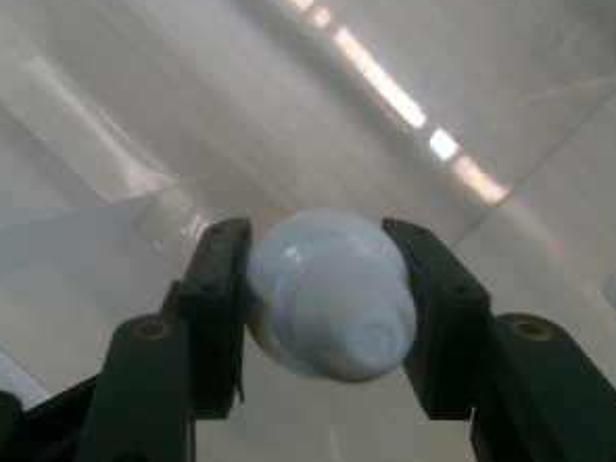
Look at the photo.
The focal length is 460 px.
Give the 3D distance separating the surface at 312,38 and the surface at 182,122. Answer in inches. A rough figure will do. Digits only.
Answer:
2
Please report the distance between the lens and the surface at 312,38. Answer in inches. A rough figure will do. Digits only.
Answer:
6
Estimate the distance between the camera and the surface at 406,195. Answer in inches. A rough figure will do. Digits only.
Answer:
7
So how far away from us is the surface at 44,233 in this picture? Answer in inches. A rough figure will do. Digits only.
Answer:
7
Now find how far the surface at 57,28 is from the surface at 44,233. Answer in inches. A rough figure will do. Digits only.
Answer:
3
